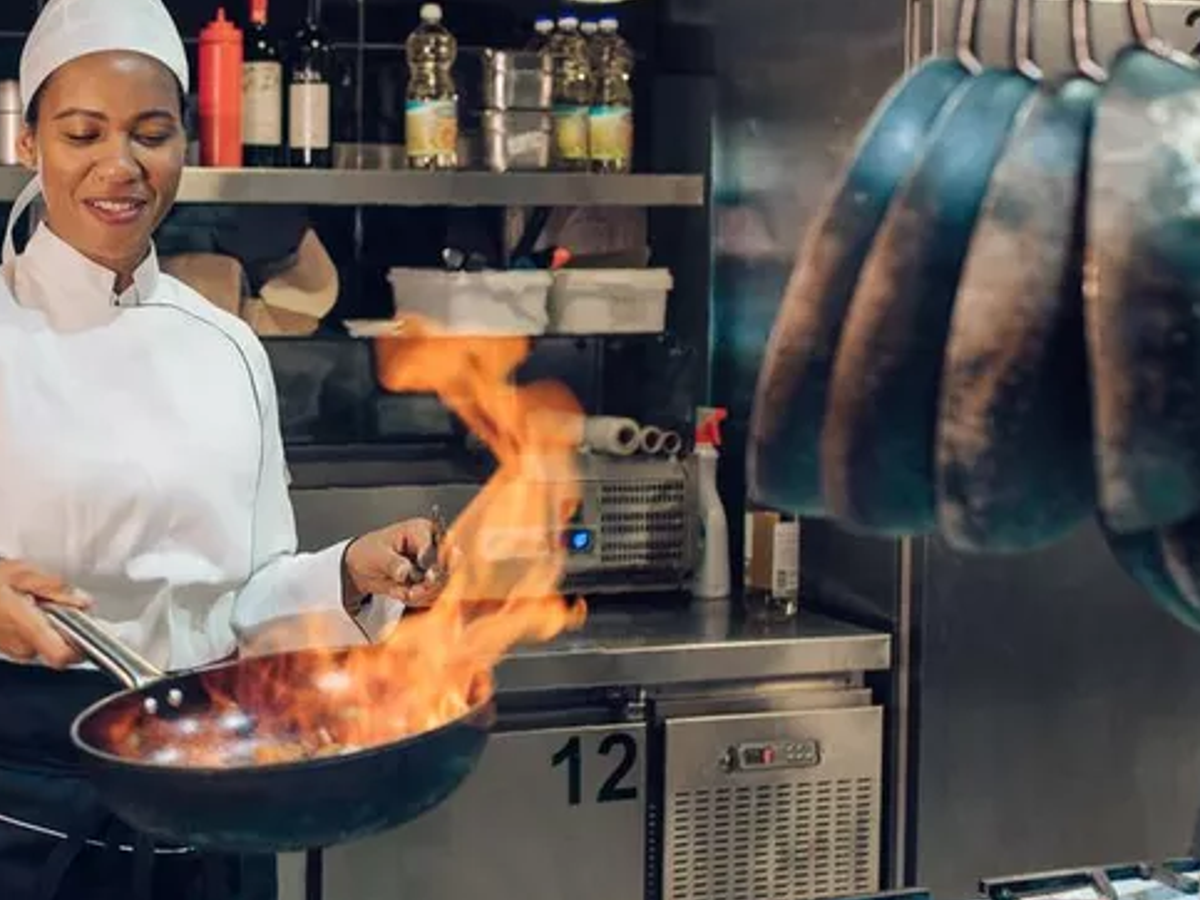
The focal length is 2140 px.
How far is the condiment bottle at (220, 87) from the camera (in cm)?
428.9
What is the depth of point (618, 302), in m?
4.578
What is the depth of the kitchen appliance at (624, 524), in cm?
430.1
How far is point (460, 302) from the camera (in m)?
4.508
